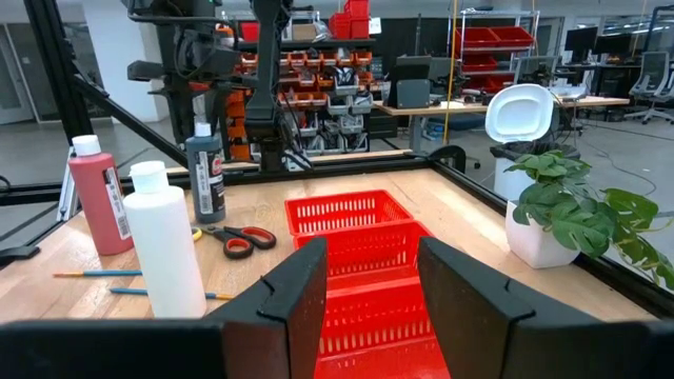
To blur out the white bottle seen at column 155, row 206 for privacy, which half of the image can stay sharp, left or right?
right
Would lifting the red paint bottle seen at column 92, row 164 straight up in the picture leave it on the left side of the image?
yes
